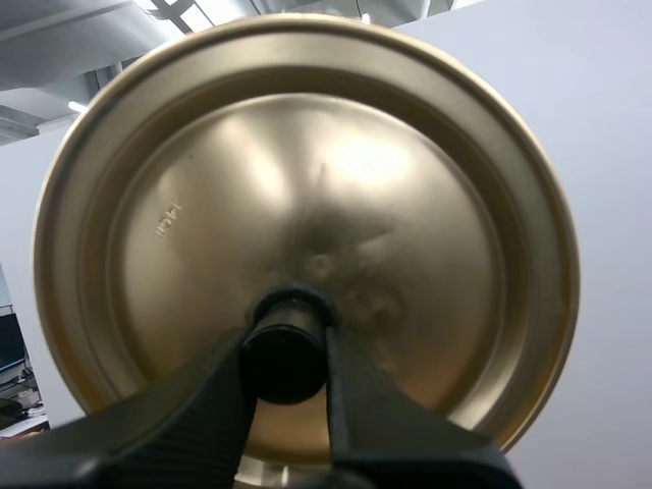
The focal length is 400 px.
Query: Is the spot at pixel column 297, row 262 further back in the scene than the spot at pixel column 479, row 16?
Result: No
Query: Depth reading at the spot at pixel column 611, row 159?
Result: 470 millimetres
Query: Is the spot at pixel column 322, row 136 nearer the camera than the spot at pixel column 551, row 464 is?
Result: Yes
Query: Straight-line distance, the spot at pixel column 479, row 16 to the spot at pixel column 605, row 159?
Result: 235 millimetres
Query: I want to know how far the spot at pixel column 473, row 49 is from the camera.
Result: 498 millimetres
